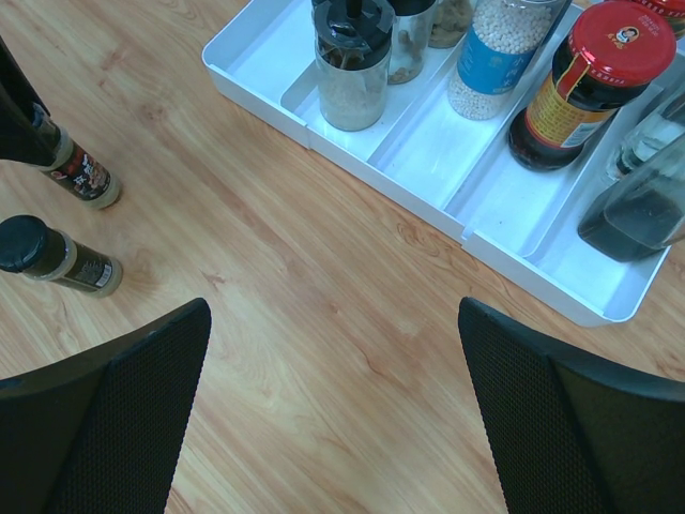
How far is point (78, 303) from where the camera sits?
374mm

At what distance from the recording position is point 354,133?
40.9cm

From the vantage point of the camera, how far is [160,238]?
38.9cm

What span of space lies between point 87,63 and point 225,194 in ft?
0.759

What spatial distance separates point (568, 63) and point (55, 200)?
1.513 ft

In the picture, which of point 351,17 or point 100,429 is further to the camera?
point 351,17

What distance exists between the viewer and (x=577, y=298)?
31.9 centimetres

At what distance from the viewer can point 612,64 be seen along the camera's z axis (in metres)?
0.266

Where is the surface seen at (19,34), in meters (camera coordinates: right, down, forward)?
(-0.360, -0.249, 0.464)

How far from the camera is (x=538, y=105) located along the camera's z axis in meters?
0.335

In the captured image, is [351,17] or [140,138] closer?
[351,17]

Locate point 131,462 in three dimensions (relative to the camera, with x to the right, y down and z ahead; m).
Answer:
(-0.047, 0.047, 0.093)

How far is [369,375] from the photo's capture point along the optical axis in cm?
34.8

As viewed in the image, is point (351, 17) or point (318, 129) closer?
point (351, 17)

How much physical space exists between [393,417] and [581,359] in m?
0.271

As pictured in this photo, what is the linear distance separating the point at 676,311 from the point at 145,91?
21.79 inches

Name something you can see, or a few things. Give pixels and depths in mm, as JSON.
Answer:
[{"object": "tray", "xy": [428, 150], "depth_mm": 403}]

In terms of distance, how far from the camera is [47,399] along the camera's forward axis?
0.220 ft
